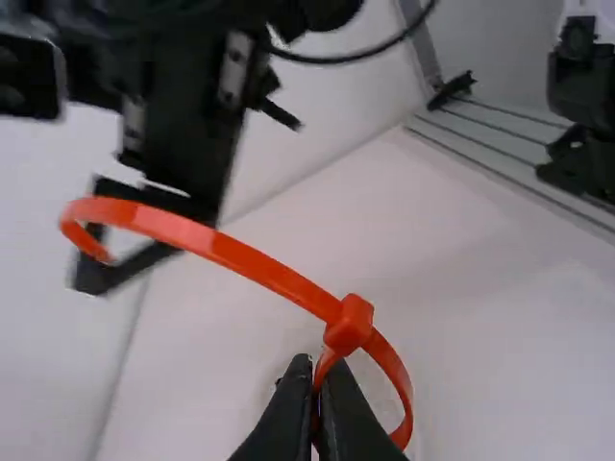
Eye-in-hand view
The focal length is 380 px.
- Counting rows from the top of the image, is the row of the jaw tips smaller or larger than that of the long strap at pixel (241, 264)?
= Larger
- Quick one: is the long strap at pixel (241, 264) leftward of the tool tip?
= Yes
